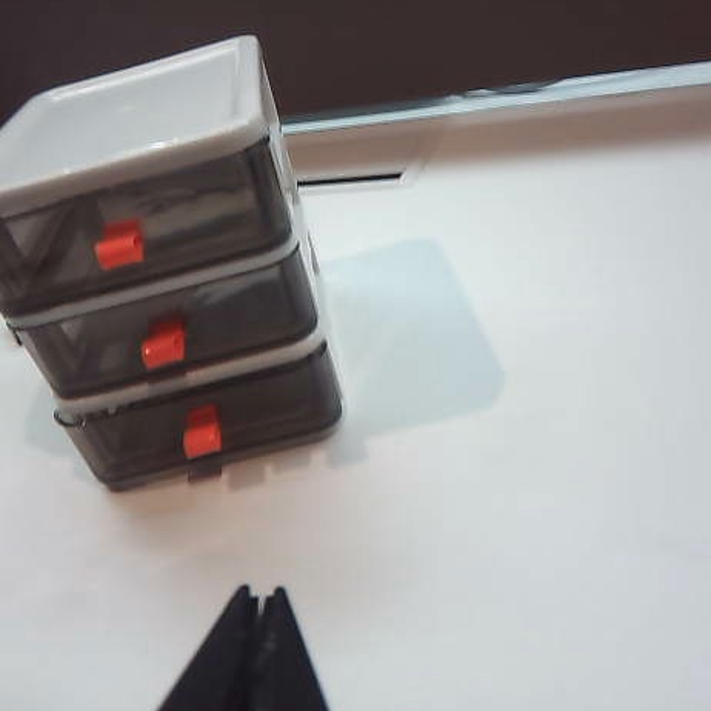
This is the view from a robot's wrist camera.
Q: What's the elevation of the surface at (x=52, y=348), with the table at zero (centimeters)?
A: Its height is 8.6 cm.
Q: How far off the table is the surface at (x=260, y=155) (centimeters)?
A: It's 14.1 cm up.
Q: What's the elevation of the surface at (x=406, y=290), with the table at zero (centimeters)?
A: Its height is 0.0 cm.
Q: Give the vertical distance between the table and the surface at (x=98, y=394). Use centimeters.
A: It's 5.9 cm up.
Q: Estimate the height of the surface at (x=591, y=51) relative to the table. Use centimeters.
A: Its height is 4.3 cm.
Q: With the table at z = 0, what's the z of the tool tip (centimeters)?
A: The drop is 14.8 cm.
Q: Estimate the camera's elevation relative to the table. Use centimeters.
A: It's 22.9 cm up.
